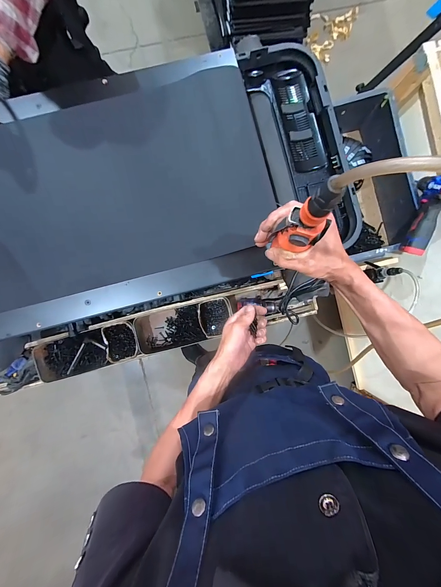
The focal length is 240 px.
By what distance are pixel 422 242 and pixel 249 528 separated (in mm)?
765

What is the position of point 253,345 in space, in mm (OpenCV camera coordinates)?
(67, 106, 493)

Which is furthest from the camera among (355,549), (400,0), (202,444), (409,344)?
(400,0)

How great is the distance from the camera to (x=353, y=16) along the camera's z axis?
4.879 feet

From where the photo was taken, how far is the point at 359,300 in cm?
35.1

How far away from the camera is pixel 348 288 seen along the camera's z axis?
1.148ft

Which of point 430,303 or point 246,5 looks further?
point 246,5

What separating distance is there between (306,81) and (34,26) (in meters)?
0.614

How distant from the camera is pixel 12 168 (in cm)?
51.4

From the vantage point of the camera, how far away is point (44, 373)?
0.753 metres

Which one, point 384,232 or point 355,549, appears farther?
point 384,232

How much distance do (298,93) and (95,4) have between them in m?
1.764

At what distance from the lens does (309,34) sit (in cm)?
142.1

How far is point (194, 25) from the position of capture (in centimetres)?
144.5

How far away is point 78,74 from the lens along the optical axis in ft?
2.317

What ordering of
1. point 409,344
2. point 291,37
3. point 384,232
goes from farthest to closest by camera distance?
point 291,37 > point 384,232 > point 409,344

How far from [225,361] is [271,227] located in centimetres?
25.3

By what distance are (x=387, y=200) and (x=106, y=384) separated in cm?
160.6

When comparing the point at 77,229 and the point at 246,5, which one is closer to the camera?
the point at 77,229

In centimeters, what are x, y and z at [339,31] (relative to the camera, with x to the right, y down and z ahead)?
(73.1, -161.7, 148.2)

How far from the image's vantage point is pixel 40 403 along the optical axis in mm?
1597

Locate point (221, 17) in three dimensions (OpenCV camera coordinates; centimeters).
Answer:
(0.6, -144.2, 125.4)

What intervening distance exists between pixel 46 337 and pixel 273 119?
0.895m
